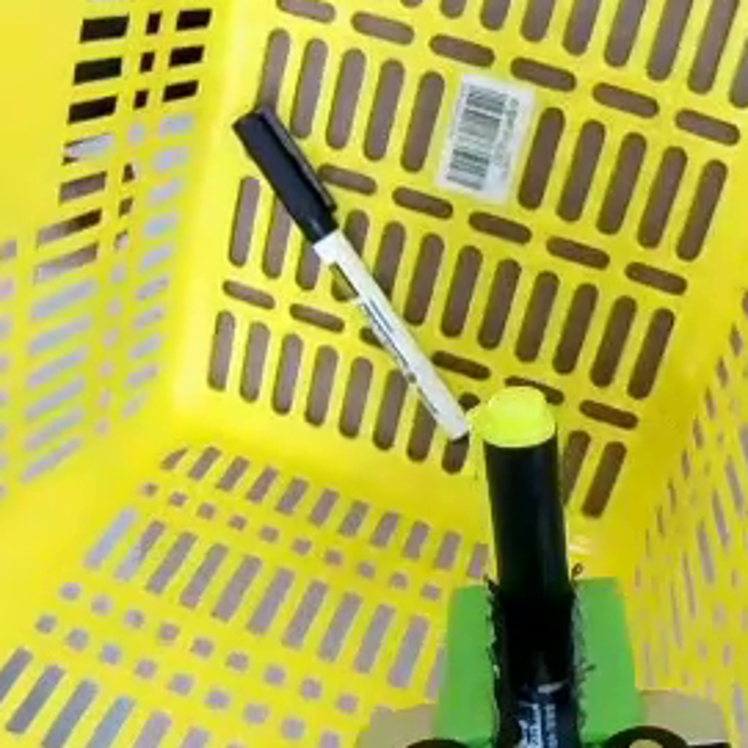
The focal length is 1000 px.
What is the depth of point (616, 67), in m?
0.31
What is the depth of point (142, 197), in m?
0.32
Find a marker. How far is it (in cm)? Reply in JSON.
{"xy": [280, 161], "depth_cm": 32.7}
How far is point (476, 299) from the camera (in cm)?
34.7
